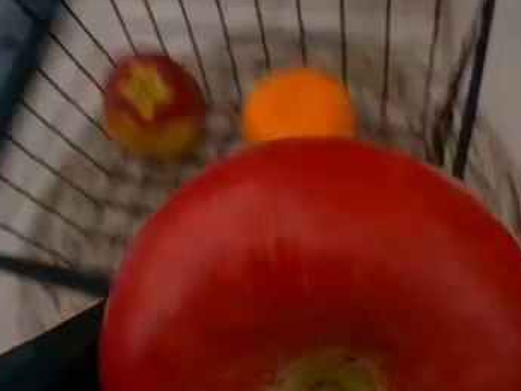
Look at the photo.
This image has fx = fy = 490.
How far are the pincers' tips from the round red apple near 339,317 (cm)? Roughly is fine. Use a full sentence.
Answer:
The gap from the gripper tips to the round red apple near 339,317 is around 5 cm.
